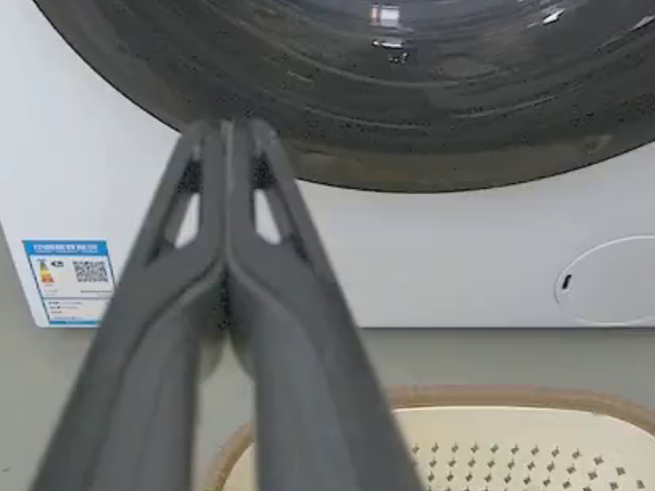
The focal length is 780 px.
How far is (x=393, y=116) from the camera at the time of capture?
47.5 cm

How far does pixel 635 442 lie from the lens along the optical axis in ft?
1.697

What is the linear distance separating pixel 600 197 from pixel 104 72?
1.194 ft

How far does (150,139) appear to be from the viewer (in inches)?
20.87

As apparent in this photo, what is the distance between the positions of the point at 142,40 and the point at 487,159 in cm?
22.4

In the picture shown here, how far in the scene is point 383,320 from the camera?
2.260 feet

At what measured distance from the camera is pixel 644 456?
519 millimetres

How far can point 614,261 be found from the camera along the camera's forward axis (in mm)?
640

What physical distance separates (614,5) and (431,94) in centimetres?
11.5

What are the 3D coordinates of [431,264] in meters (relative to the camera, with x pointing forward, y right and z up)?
(0.636, 0.079, -0.014)

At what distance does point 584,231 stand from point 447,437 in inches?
7.54

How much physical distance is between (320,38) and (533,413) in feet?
0.882

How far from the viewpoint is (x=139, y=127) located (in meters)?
0.524

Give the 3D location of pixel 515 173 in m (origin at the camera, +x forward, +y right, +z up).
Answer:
(0.505, 0.117, 0.046)

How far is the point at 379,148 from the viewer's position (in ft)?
1.606

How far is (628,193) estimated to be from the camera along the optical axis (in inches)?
22.97

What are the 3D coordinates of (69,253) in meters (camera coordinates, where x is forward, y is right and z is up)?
(0.613, -0.207, -0.008)

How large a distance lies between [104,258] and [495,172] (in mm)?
311
